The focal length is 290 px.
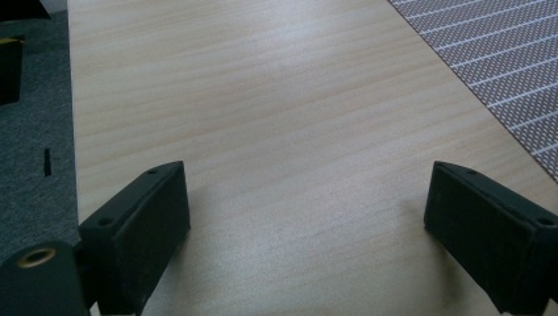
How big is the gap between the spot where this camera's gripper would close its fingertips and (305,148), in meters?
0.012

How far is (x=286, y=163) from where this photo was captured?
11.3cm

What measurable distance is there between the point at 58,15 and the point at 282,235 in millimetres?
1511

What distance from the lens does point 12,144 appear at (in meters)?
0.852

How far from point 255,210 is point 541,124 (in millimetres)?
127

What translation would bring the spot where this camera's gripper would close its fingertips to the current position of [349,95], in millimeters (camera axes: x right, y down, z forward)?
(22, -36, 15)

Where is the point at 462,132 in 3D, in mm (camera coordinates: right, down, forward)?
(77, -11, 120)

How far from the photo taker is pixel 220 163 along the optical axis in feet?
0.369

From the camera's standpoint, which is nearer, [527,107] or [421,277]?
[421,277]

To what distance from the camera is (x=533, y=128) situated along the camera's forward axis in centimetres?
12.1

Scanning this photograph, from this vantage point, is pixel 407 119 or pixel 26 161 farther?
pixel 26 161

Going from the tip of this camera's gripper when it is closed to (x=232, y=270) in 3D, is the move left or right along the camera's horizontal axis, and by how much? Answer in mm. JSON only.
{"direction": "left", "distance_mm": 25}

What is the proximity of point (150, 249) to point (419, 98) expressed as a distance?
4.80 inches

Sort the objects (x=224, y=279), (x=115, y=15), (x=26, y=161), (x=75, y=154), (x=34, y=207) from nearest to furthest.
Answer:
(x=224, y=279) → (x=75, y=154) → (x=115, y=15) → (x=34, y=207) → (x=26, y=161)

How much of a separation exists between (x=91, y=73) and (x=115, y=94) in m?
0.020

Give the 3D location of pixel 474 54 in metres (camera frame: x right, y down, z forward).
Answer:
(0.097, -0.052, 0.142)

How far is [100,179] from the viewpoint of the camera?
109 millimetres

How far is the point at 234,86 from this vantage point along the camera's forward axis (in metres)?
0.131

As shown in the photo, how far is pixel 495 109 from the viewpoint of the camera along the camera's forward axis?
0.125 meters

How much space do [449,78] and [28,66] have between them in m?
1.334

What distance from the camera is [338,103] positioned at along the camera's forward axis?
0.127m

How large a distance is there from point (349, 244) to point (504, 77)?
0.113 metres

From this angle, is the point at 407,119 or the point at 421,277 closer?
the point at 421,277

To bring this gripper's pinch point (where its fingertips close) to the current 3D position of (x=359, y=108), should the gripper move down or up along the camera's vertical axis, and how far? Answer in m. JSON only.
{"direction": "up", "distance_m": 0.029}

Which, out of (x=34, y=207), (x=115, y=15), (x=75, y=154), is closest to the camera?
(x=75, y=154)

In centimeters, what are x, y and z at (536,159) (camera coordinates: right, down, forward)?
(10.3, 0.1, 11.3)

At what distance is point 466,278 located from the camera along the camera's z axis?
9.3 centimetres
